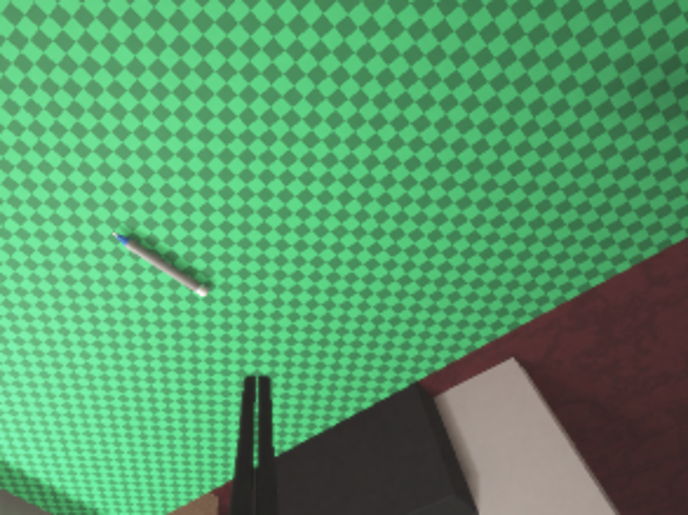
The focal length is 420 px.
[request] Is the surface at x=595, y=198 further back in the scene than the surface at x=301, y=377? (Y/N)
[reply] N
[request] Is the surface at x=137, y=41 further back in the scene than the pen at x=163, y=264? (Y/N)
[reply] N
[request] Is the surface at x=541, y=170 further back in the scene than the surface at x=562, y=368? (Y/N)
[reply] N
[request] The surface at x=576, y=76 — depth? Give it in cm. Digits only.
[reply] 34.9
